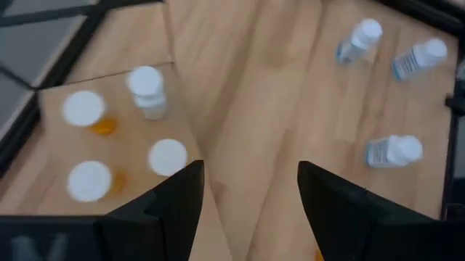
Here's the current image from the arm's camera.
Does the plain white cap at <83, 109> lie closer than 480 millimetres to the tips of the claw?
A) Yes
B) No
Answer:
A
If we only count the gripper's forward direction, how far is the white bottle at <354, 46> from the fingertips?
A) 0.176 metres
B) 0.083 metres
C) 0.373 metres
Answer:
C
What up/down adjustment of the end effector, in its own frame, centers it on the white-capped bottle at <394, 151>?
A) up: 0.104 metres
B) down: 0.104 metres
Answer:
B
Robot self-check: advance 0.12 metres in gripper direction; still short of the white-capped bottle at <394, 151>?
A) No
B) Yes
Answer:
B
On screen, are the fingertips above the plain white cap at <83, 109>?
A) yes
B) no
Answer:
B
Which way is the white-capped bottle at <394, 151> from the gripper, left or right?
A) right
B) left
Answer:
A
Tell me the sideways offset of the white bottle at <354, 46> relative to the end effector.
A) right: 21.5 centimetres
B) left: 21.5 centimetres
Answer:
A
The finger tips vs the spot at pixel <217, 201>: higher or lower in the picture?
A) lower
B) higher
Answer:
B
